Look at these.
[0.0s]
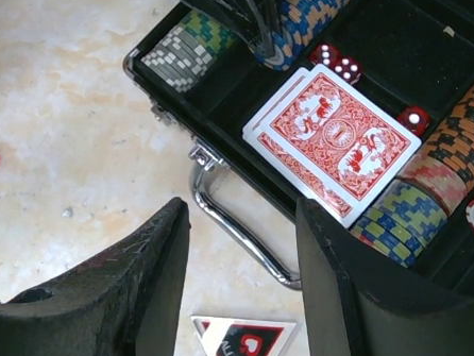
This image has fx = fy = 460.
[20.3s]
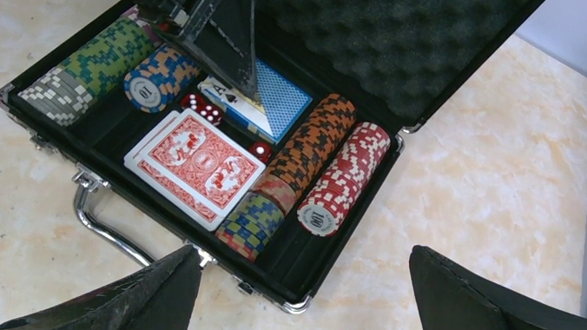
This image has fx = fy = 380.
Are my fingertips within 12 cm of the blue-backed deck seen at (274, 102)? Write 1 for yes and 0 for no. 0
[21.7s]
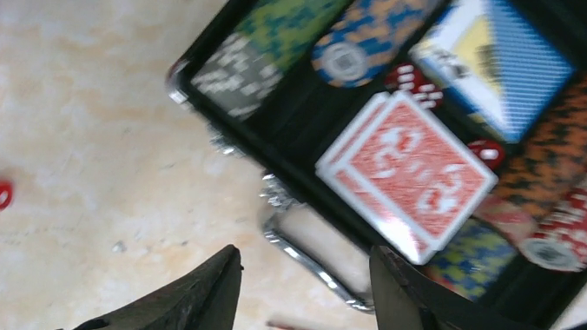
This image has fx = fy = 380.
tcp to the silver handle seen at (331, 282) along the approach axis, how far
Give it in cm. About 4.6 cm.
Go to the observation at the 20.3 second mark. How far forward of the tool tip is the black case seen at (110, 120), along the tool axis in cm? It's 18.9 cm.
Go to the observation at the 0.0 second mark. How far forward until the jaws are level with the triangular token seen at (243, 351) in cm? Around 0.9 cm to go.
